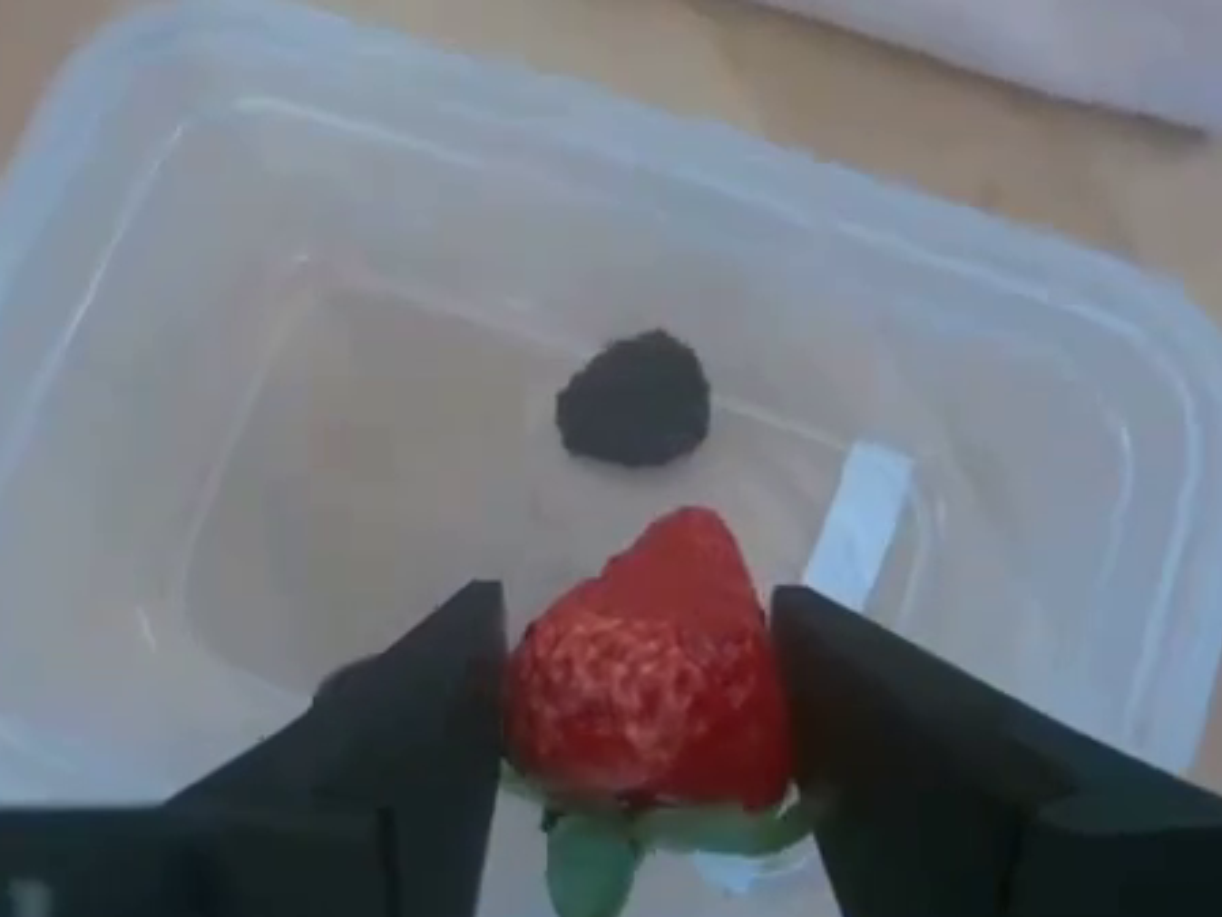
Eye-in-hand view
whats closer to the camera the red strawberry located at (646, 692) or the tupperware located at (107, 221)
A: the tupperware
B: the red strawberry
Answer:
B
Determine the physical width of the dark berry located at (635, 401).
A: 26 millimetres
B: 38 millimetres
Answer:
A
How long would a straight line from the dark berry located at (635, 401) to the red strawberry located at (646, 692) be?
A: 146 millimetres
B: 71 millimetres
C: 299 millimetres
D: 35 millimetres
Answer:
B
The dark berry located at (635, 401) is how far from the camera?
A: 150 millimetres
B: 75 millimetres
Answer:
A
